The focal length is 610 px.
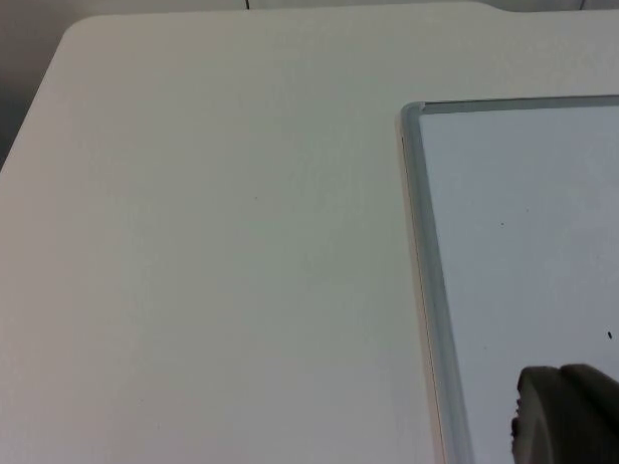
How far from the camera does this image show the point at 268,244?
49.0 cm

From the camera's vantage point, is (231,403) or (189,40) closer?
(231,403)

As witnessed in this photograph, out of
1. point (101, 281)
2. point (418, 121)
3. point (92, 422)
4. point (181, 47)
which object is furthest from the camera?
point (181, 47)

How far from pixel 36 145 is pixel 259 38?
265mm

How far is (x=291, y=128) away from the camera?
58.8cm

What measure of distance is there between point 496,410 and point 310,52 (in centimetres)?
43.5

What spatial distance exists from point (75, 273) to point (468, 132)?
0.361 metres

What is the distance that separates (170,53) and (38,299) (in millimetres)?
333

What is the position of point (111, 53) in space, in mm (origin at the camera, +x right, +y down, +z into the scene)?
(-216, -195, 684)

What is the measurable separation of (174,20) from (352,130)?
288 millimetres

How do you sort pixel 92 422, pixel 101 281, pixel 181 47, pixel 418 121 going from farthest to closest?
pixel 181 47 → pixel 418 121 → pixel 101 281 → pixel 92 422

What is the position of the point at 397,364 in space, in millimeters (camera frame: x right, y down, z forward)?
(59, 89, 414)

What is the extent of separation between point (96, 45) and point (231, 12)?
0.158 m

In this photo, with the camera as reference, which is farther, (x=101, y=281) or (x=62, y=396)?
(x=101, y=281)

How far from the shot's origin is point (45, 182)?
1.793 ft

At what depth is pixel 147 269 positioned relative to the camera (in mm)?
477

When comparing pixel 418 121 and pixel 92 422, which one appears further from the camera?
pixel 418 121

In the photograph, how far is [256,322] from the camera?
440mm

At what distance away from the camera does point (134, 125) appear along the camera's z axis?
0.598 metres

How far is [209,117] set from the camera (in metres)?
0.603

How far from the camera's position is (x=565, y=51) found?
2.142ft

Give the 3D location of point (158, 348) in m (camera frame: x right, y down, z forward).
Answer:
(-0.105, 0.081, 0.430)

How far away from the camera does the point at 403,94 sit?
61.6 centimetres
